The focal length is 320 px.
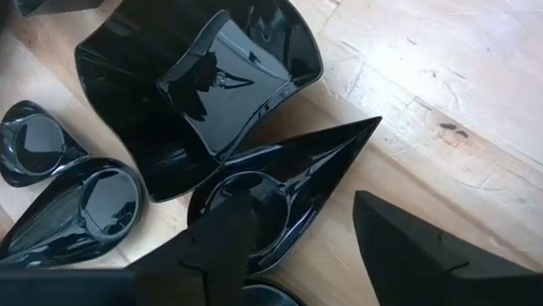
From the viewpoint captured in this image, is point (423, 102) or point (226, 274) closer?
point (226, 274)

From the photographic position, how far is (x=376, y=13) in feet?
0.441

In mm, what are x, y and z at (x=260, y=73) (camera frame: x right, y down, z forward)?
(-5, -36, 148)

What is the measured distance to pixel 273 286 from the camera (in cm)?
14.2

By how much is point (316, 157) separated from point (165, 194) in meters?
0.061

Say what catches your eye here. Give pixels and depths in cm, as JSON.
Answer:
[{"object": "pointed leaf plate", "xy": [282, 191], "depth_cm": 13.6}]

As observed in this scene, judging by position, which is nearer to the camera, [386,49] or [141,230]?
[386,49]

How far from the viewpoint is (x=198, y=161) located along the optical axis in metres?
0.148

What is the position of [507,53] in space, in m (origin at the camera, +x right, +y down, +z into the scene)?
(0.088, -0.037, 0.118)

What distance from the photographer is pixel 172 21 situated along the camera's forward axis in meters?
0.146

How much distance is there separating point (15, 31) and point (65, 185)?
0.118 m

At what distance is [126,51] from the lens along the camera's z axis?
0.485 ft

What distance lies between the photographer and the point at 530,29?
0.382 feet

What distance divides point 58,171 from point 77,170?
0.058 ft

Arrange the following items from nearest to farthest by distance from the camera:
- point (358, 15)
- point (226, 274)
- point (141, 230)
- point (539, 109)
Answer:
point (226, 274) → point (539, 109) → point (358, 15) → point (141, 230)

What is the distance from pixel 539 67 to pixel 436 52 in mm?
35

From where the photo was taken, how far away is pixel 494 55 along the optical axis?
120 mm

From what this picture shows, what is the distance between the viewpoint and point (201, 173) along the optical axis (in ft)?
0.447
